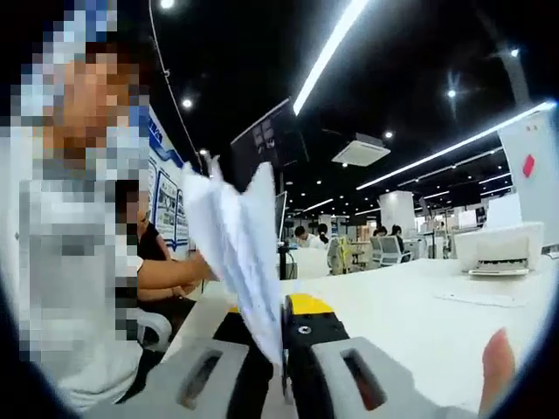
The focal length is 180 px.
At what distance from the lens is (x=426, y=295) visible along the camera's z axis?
32.7 cm

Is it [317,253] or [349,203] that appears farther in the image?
[349,203]

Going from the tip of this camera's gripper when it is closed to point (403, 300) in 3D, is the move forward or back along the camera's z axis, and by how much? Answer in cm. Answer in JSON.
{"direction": "forward", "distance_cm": 21.3}

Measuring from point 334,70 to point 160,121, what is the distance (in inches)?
100.47

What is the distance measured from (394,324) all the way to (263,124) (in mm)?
1038

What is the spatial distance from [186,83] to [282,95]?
1382 millimetres

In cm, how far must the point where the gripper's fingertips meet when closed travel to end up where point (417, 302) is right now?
39.9

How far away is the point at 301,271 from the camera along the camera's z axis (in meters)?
2.106

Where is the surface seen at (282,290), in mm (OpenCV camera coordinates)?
(7, 252, 551)

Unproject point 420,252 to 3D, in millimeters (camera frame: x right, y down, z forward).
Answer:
(2636, 774, 2644)

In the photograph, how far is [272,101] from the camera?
236.5cm

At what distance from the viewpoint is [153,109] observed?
1.806m

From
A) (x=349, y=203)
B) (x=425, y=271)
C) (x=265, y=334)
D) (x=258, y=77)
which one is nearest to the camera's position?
(x=265, y=334)

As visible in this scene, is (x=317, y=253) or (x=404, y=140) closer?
(x=317, y=253)

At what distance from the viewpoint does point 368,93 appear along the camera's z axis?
2025mm

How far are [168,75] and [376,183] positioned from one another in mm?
5647

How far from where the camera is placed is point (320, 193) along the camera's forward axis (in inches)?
198.72

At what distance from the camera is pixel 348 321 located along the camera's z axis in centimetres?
29.5

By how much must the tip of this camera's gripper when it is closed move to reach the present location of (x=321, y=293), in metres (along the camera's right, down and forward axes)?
(0.113, 0.190, 0.371)

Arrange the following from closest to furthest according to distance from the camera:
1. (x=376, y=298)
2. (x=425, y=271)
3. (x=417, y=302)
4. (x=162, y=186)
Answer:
(x=417, y=302)
(x=376, y=298)
(x=425, y=271)
(x=162, y=186)

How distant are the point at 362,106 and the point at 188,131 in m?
3.047

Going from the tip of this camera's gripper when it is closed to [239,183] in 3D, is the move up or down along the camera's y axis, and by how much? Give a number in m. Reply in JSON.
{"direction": "up", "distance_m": 0.240}

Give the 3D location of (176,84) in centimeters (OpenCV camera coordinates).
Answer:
(-141.3, -174.4, 175.7)

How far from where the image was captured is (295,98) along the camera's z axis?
82.79 inches

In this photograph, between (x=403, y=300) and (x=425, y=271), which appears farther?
(x=425, y=271)

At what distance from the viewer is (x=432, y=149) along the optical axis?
2.989m

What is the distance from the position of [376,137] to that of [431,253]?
8.532 feet
